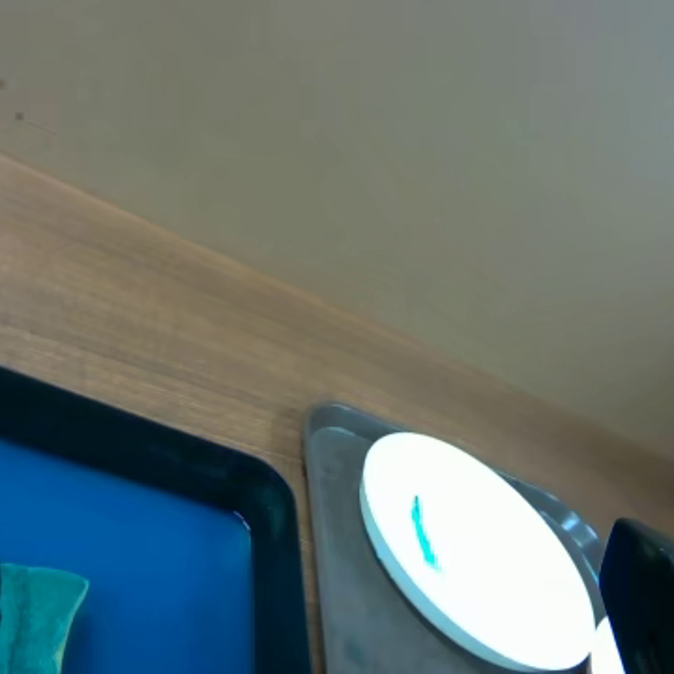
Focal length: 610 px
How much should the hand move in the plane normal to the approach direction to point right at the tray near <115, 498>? 3.6 inches to the left / 5.3 inches down
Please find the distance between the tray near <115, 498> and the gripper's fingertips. 9.2 inches
